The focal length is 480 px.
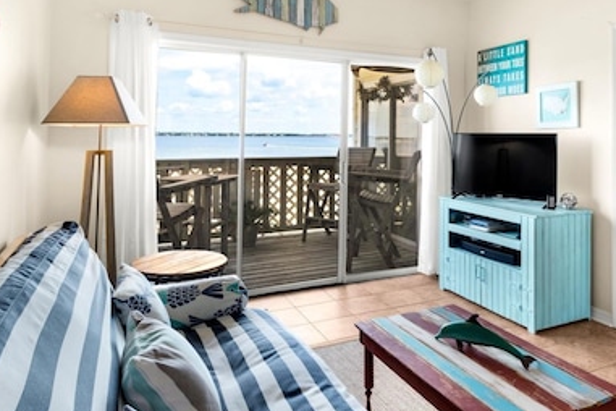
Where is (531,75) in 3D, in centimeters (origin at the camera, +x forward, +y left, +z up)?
(372, -185, 108)

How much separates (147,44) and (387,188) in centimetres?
235

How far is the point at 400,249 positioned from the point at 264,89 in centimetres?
198

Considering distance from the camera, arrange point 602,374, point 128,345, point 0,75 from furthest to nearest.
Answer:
point 602,374
point 0,75
point 128,345

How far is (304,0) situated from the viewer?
385 cm

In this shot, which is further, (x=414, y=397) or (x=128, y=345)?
(x=414, y=397)

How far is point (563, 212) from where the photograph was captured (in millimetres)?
3170

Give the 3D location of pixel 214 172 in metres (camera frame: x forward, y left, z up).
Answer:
(4.00, 0.72, 0.28)

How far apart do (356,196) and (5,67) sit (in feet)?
9.32

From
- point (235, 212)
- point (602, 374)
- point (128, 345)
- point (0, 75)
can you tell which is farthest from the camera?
point (235, 212)

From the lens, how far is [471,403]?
1537 mm

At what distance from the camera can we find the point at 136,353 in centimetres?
146

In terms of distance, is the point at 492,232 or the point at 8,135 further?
the point at 492,232

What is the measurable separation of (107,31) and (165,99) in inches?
23.2

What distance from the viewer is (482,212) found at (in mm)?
3578

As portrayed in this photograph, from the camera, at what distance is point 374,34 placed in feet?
13.5

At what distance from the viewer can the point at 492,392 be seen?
5.21 ft

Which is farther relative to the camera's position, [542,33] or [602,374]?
[542,33]

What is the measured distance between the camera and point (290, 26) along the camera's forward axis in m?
3.86

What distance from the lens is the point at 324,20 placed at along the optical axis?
12.9 feet

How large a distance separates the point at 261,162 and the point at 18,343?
10.4ft

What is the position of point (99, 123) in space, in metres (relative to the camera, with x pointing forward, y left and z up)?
(2.73, 1.09, 0.45)

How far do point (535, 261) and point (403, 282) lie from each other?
147 centimetres
